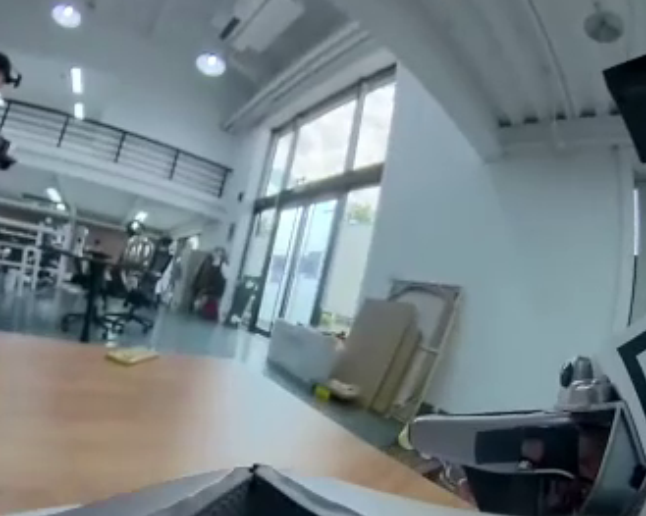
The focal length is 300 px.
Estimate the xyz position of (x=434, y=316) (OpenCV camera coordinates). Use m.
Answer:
(0.966, 0.475, 2.541)

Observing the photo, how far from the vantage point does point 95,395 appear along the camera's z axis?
38.0 centimetres

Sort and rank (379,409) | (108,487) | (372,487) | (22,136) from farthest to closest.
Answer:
(22,136)
(379,409)
(372,487)
(108,487)

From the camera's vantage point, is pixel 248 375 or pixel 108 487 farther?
pixel 248 375

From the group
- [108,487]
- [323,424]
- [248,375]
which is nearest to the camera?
[108,487]

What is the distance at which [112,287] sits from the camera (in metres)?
2.333

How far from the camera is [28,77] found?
334.1 centimetres

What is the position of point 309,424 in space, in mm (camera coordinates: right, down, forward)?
(-16, 348, 566)

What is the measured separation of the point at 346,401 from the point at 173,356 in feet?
6.696

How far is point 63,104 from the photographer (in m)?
3.943

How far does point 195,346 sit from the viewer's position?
2849mm

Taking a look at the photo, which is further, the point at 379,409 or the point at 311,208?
the point at 311,208

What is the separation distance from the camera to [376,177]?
3.835 metres

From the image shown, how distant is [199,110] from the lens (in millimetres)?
5495

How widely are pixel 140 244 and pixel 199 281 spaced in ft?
12.254

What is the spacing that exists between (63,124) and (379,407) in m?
6.456

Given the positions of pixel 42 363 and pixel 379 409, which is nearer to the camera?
pixel 42 363

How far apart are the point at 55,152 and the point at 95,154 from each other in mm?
721

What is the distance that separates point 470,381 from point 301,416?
6.849ft

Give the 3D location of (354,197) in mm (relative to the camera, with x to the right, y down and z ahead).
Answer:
(425, -810, 4104)

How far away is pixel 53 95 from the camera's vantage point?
148.43 inches

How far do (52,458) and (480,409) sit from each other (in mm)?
2576

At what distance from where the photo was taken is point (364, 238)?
3806mm
